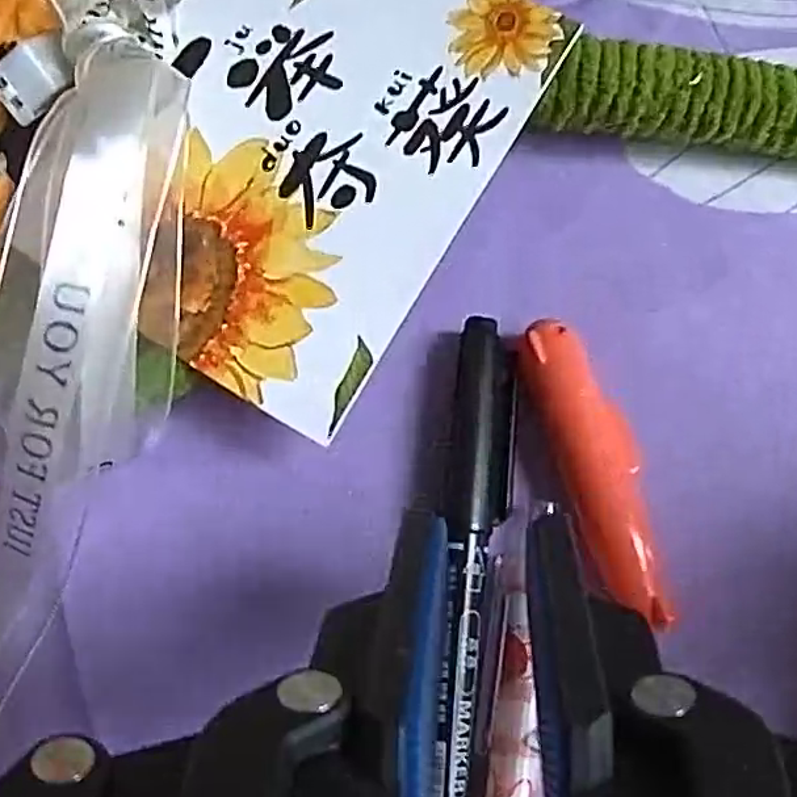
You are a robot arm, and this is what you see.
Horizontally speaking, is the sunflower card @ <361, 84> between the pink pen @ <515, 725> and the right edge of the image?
no
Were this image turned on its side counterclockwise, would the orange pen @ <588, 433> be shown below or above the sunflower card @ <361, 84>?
above
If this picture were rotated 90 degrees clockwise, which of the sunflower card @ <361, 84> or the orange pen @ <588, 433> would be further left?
the orange pen
